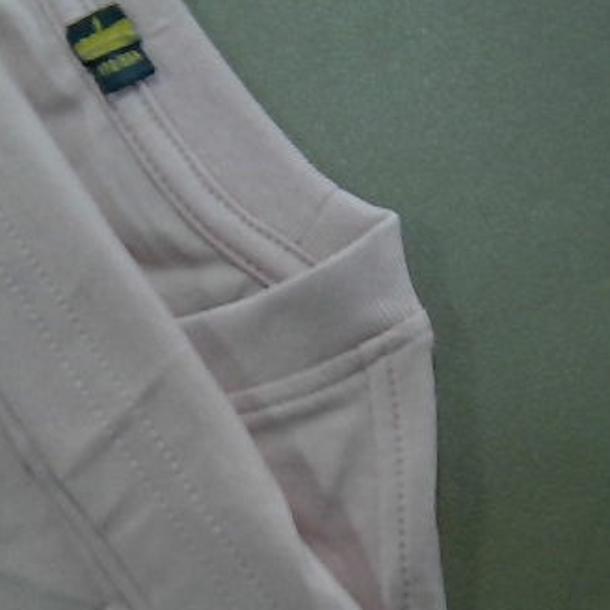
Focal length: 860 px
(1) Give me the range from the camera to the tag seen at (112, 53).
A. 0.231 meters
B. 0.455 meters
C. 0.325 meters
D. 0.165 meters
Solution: D
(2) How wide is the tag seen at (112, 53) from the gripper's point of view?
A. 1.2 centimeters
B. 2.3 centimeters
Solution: A
